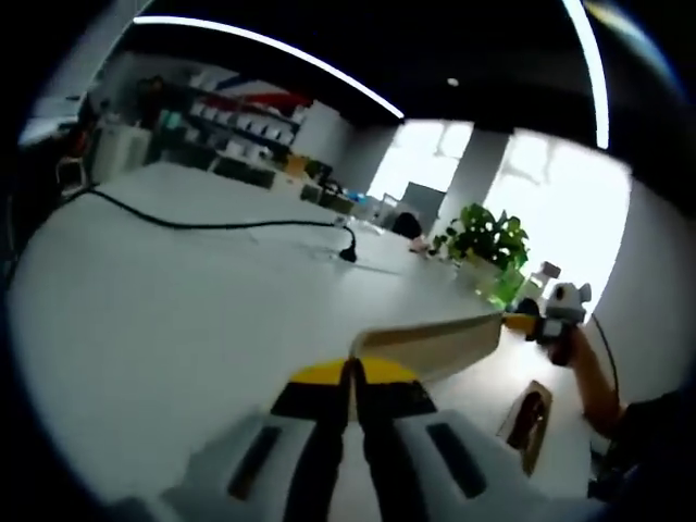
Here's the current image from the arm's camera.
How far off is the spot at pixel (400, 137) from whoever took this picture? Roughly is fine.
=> 3.8 m
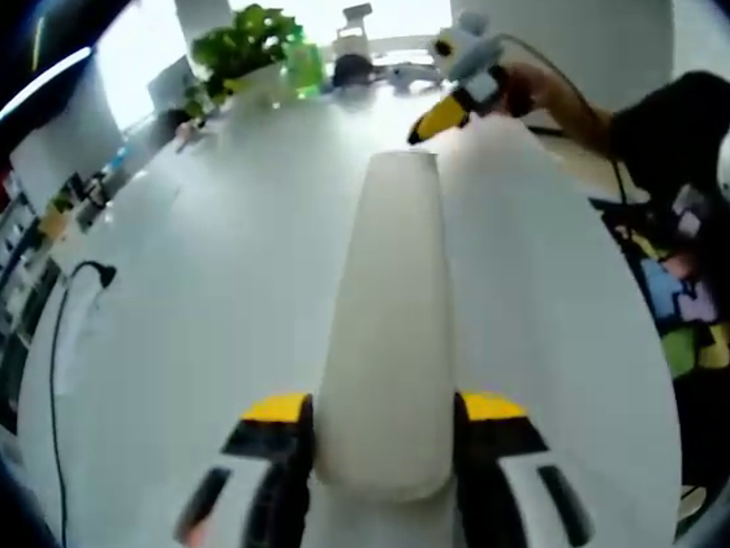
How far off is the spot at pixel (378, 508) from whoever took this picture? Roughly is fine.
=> 0.1 m
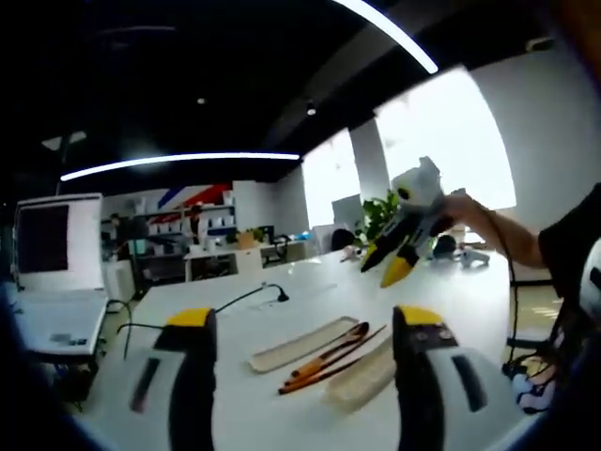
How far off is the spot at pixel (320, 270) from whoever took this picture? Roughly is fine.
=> 1.0 m
